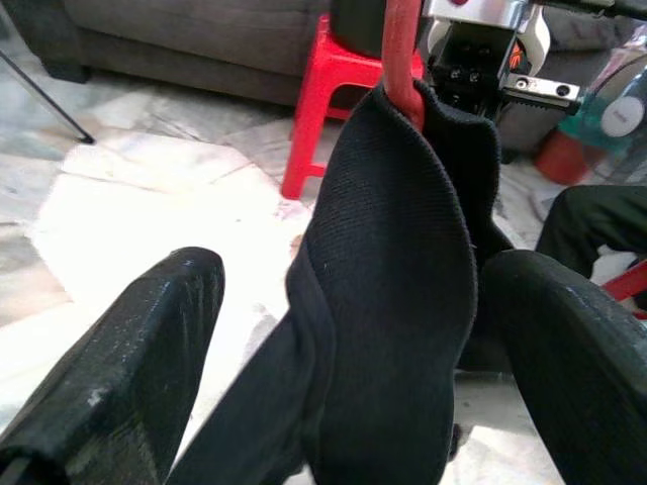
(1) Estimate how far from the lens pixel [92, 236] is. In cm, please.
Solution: 98.1 cm.
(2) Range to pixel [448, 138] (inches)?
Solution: 4.4 in.
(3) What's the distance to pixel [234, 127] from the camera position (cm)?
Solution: 136.7 cm.
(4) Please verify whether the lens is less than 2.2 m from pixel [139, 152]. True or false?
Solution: True.
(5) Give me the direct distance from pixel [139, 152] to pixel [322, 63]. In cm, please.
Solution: 60.5 cm.
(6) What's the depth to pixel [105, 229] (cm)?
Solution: 99.9 cm.
